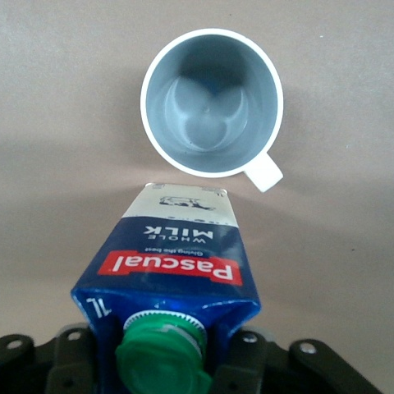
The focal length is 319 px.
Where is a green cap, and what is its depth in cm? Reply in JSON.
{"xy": [163, 360], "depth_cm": 11.0}
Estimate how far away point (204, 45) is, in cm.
19.3
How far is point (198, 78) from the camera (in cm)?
26.2
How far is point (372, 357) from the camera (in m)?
0.333
